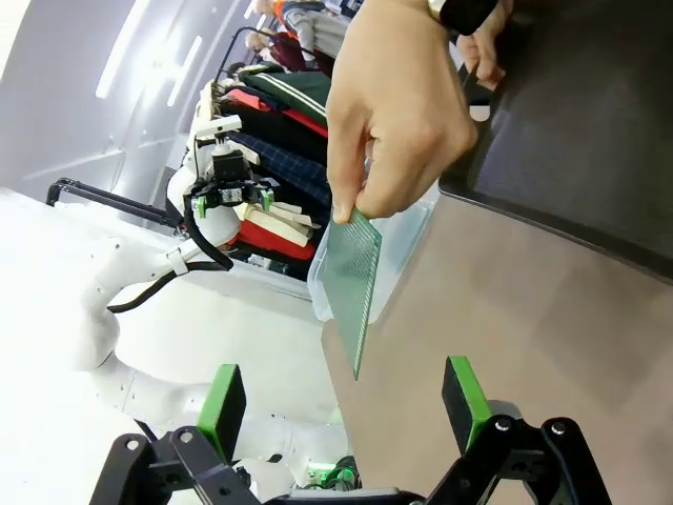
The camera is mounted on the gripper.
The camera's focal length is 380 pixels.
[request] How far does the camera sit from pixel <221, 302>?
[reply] 183.4 centimeters
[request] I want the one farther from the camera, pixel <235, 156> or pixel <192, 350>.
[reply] Pixel <192, 350>
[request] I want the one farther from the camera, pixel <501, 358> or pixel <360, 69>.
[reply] Pixel <501, 358>
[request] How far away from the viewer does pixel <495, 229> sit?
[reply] 45.5 centimeters
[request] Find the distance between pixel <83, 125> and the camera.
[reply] 249.2 centimeters
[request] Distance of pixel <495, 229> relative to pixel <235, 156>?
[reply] 41.9 centimeters
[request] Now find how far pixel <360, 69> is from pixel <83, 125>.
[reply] 324.6 centimeters
